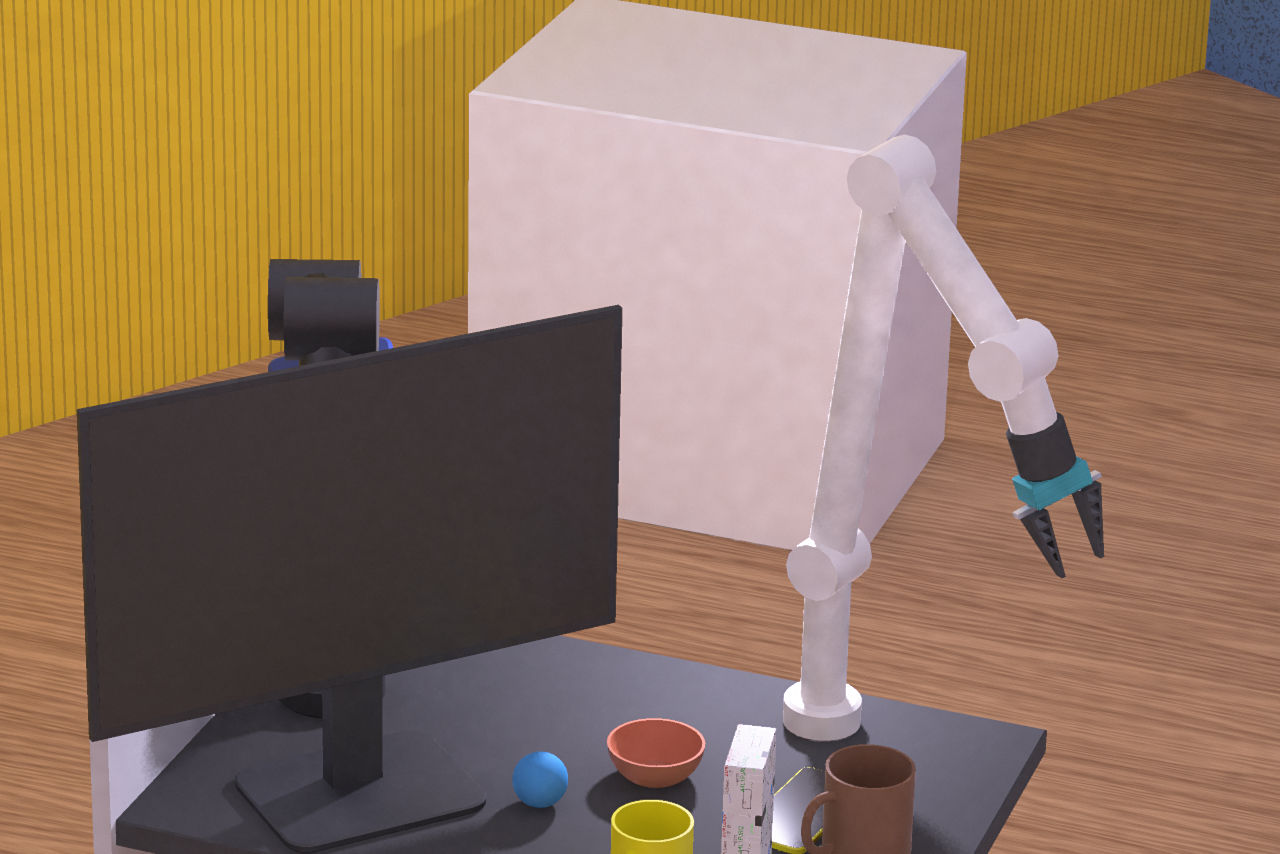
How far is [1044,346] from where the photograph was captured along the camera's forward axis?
13.643 ft

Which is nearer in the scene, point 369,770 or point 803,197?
point 369,770

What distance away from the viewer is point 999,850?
578.6cm

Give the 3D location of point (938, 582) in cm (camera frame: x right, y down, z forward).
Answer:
(44.9, 23.4, 648.5)

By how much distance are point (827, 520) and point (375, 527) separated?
1.555ft

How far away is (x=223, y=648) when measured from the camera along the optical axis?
13.814ft

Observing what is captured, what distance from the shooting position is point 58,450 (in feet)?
22.396

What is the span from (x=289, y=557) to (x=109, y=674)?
0.208 m

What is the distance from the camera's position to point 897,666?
6244mm

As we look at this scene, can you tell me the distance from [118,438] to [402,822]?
20.40 inches

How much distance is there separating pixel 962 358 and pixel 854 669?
3.657 ft

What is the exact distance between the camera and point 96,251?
6.860 m

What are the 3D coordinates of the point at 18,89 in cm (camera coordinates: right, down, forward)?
(-95.9, -52.1, 665.2)

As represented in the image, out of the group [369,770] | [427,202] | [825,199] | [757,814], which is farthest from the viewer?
[427,202]

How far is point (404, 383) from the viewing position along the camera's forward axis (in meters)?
4.188

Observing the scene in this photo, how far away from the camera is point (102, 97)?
6761 millimetres

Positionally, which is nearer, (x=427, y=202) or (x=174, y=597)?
(x=174, y=597)
